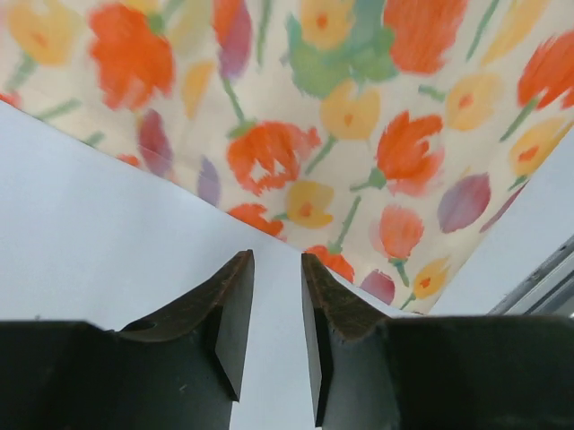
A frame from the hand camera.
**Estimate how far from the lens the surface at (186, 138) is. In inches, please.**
7.5 inches

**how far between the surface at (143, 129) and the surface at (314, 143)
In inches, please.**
3.6 inches

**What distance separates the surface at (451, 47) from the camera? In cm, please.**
16.5 centimetres

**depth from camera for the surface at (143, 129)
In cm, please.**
18.7 centimetres

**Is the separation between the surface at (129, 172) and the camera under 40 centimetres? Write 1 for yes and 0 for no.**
1

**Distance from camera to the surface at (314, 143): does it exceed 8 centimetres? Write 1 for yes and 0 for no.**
1

